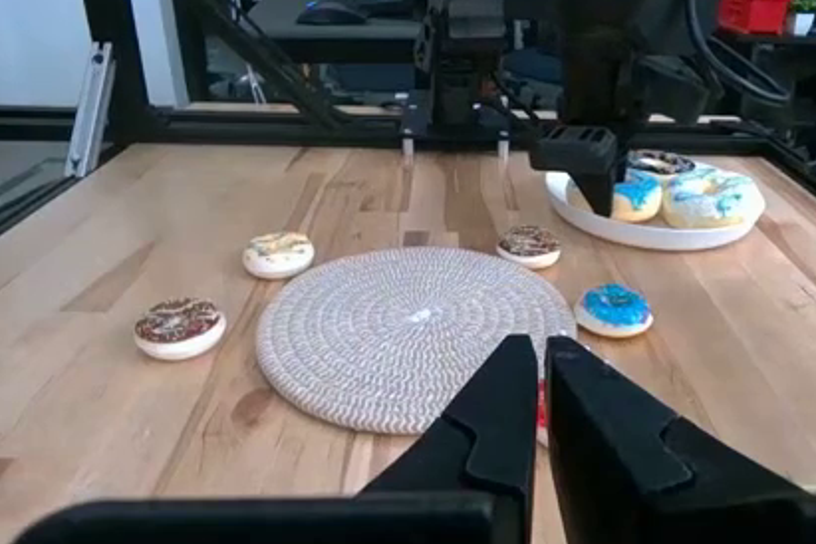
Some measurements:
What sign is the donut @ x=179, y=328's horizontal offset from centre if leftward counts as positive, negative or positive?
Positive

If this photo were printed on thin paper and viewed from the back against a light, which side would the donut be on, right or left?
Right

